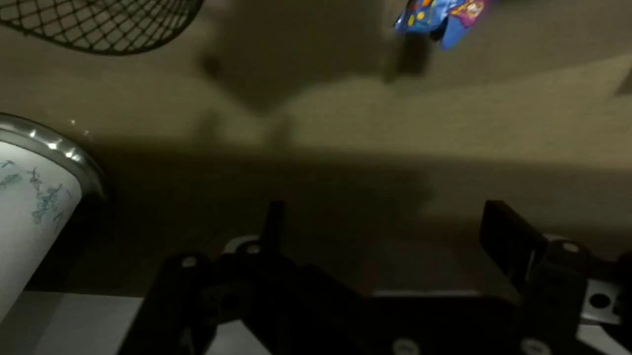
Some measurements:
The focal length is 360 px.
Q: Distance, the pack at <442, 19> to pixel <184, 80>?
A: 23.9 centimeters.
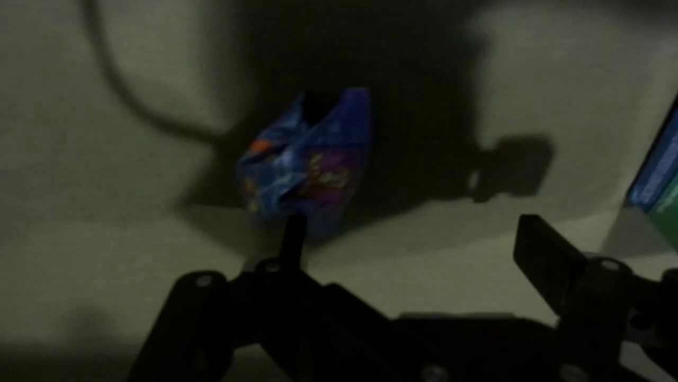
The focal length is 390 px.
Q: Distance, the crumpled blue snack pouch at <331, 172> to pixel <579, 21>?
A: 10.8 centimeters.
